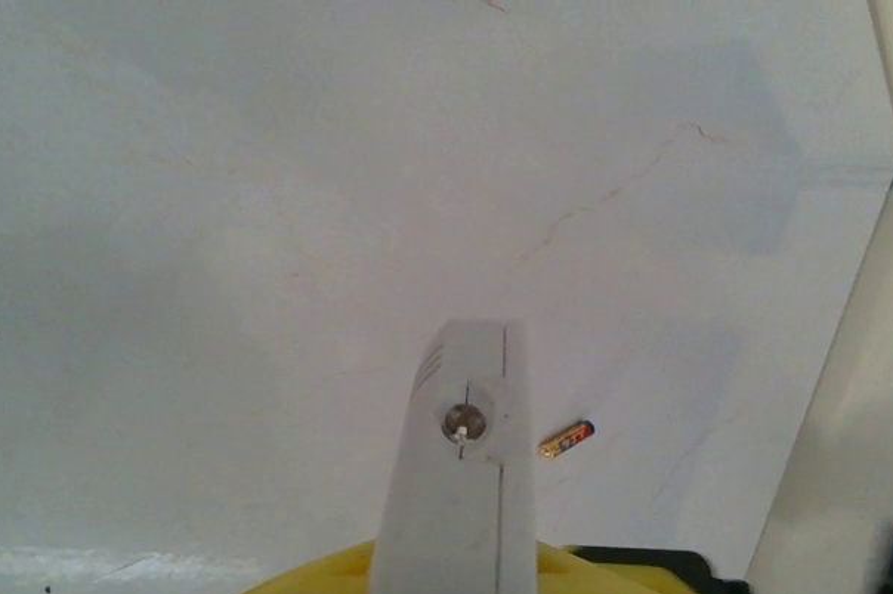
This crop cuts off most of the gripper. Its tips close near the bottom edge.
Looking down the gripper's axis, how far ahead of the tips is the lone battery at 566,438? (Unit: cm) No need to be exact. 22 cm
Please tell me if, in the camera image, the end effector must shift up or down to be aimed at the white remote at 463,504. Up
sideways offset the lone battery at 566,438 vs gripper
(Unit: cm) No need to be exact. Right: 7 cm
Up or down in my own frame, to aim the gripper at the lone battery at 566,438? Down
